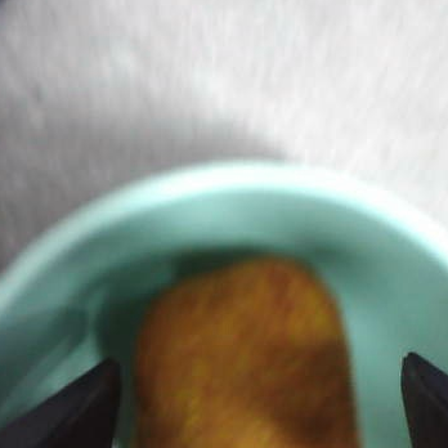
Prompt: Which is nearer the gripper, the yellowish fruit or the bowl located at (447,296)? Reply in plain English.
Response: Closest is the yellowish fruit.

